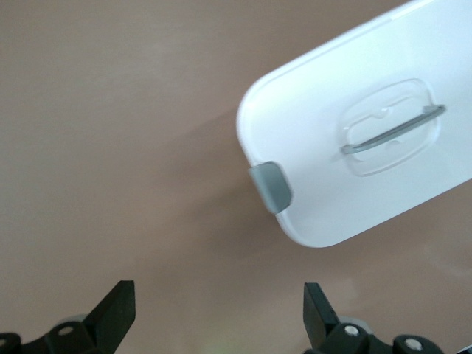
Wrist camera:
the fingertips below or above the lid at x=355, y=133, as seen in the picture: below
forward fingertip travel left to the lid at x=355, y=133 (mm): 185
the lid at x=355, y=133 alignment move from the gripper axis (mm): right: 149, then up: 103
